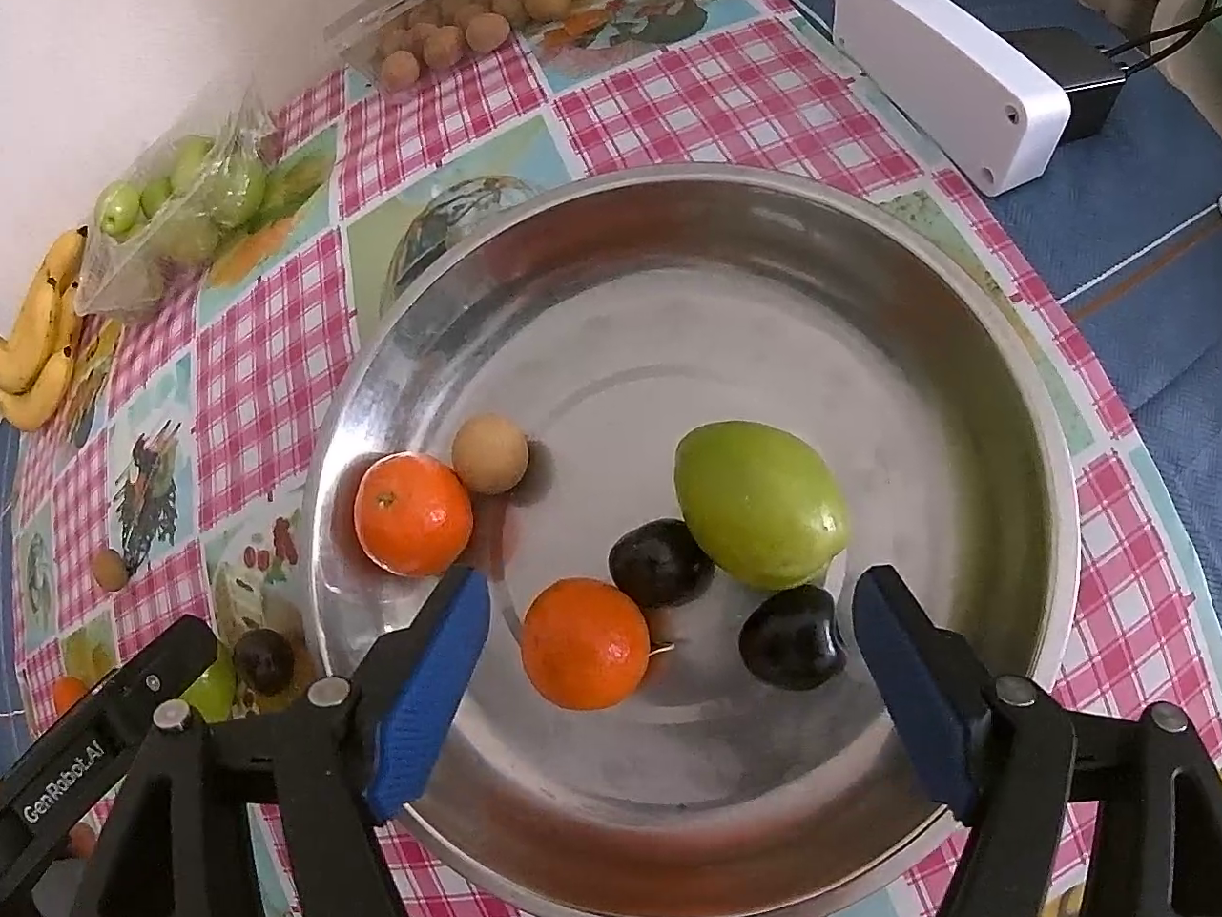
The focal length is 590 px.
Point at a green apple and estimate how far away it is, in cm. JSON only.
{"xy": [232, 197], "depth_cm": 25.6}
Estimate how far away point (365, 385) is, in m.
0.183
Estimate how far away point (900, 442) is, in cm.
16.8
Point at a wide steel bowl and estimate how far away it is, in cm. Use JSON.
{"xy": [619, 313], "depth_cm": 20.0}
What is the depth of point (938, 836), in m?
0.104
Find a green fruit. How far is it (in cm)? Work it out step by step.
Pixel: (756, 494)
Endpoints: (721, 422), (801, 583)
Size in pixels = sqrt((801 - 721)^2 + (583 - 422)^2) = 180 px
Real size ≈ 4.7 cm
Distance = focal length * real size / size in pixels = 590 * 4.7 / 180 = 15.4 cm
